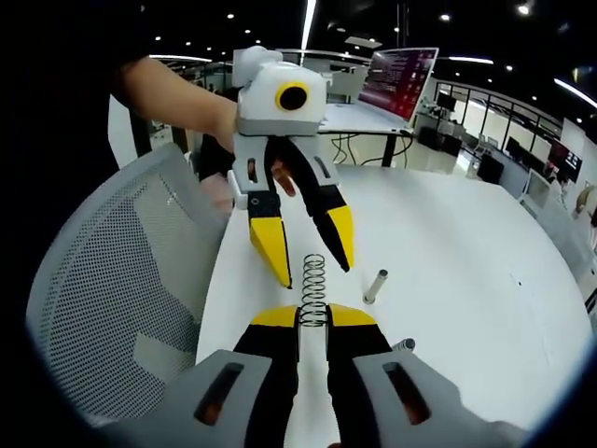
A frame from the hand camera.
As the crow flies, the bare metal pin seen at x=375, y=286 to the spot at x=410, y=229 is 0.195 m.
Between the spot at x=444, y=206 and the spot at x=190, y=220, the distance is 0.555 m.
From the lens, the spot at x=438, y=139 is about 3.764 m away.
